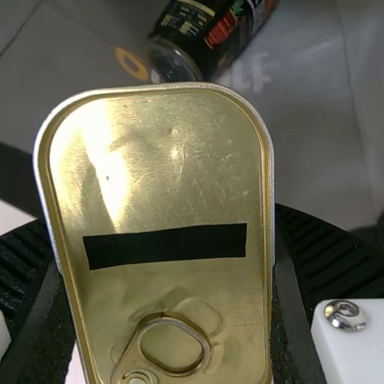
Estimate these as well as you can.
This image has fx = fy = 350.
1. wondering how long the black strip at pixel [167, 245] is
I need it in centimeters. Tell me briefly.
My estimate is 4.1cm.
